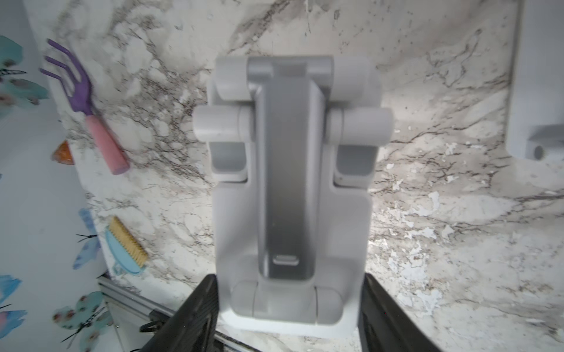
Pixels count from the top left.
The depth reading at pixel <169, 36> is twenty-five centimetres.
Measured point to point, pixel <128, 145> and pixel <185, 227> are sixteen centimetres apart.
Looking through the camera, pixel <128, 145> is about thirty-three centimetres away.
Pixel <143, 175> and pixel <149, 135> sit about seven centimetres from each other.
